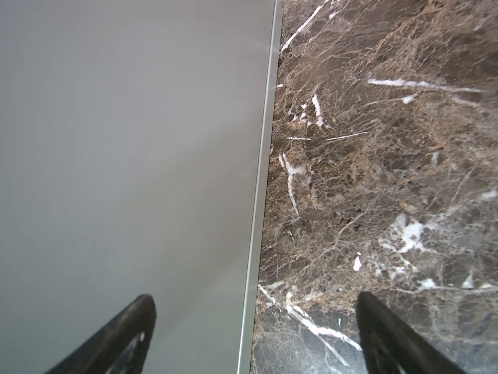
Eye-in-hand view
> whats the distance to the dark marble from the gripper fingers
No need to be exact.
~16 centimeters.
